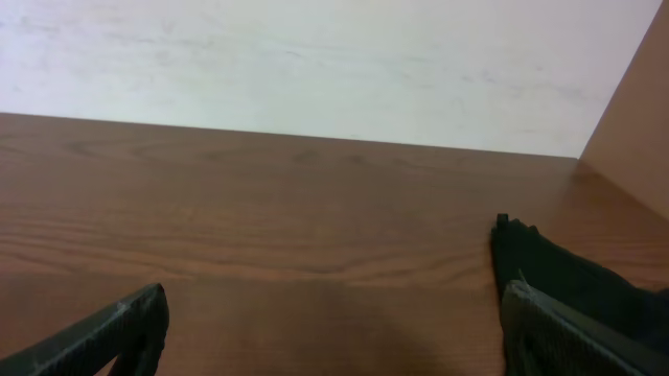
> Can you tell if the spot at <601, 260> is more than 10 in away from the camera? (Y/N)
Y
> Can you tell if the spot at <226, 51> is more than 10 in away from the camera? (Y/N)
Y
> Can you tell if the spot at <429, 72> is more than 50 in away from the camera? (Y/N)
N
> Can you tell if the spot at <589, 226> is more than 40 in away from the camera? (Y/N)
N
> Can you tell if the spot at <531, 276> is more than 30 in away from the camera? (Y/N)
N
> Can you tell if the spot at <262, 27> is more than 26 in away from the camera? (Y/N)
N
